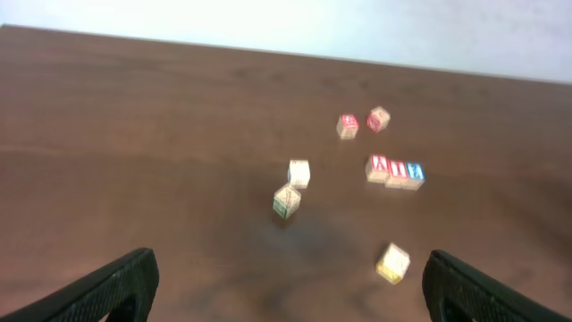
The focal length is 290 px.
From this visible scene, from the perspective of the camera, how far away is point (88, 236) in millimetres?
379

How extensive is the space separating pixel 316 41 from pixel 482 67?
473 mm

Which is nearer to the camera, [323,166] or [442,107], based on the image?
[323,166]

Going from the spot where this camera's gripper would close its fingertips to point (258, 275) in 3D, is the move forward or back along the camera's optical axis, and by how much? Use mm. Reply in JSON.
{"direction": "forward", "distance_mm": 285}

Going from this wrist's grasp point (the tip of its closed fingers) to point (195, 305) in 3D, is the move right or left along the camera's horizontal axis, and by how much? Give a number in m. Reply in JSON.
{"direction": "left", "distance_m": 0.111}

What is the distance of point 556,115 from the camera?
2.341 feet

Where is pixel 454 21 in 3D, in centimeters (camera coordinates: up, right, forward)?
(34.2, 40.6, 70.2)

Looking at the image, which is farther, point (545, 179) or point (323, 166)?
point (545, 179)

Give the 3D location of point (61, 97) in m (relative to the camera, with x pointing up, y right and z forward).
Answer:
(0.115, -0.415, 0.525)

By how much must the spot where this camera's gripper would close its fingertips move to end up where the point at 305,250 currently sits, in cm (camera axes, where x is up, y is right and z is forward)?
(-9.2, 2.5, 31.4)

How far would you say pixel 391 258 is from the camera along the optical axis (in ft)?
1.273

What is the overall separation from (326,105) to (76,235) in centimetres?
48.2

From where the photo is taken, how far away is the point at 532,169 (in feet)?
1.899

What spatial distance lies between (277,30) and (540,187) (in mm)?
648

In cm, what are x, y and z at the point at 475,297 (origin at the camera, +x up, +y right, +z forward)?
(-3.2, 4.4, 6.8)

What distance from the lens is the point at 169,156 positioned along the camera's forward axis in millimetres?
477

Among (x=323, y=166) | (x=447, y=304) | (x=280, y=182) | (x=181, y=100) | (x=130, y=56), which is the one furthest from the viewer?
(x=130, y=56)

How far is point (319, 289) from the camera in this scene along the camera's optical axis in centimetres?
37.9

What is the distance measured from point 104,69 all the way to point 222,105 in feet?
0.861

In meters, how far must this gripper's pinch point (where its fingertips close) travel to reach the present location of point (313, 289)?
0.315

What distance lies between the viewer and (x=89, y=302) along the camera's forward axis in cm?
6.6

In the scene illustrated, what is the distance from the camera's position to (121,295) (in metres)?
0.078

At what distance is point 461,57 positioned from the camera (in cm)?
77.5

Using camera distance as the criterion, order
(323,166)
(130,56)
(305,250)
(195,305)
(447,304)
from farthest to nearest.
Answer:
1. (130,56)
2. (323,166)
3. (305,250)
4. (195,305)
5. (447,304)

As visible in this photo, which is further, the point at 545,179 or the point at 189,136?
the point at 545,179

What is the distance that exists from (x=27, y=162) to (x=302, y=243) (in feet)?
1.415

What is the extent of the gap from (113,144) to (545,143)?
0.876 metres
